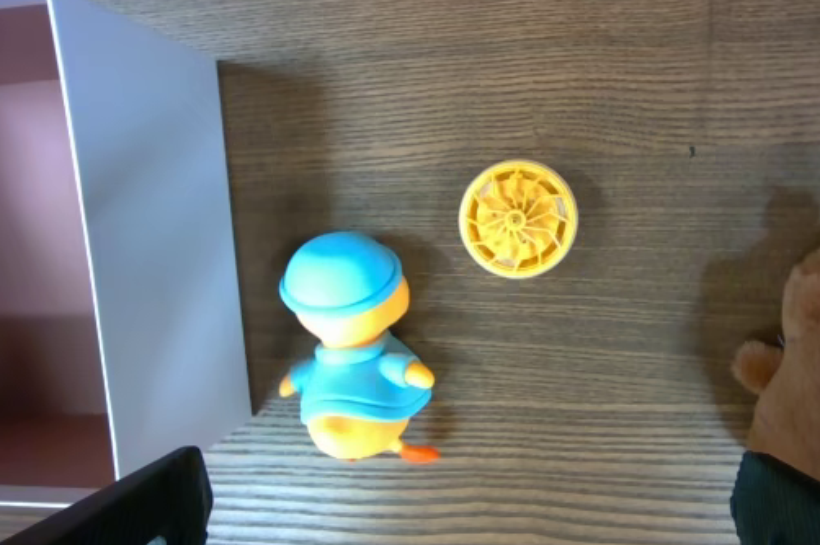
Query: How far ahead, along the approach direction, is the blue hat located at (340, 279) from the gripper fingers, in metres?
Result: approx. 0.130m
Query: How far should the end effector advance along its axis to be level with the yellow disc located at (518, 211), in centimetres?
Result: approx. 14.8cm
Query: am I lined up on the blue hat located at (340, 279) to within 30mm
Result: no
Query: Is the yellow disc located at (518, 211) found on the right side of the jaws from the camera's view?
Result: yes
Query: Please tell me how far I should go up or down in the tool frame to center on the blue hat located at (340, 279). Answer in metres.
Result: 0.021m down
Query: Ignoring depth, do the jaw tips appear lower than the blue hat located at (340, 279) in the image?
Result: yes
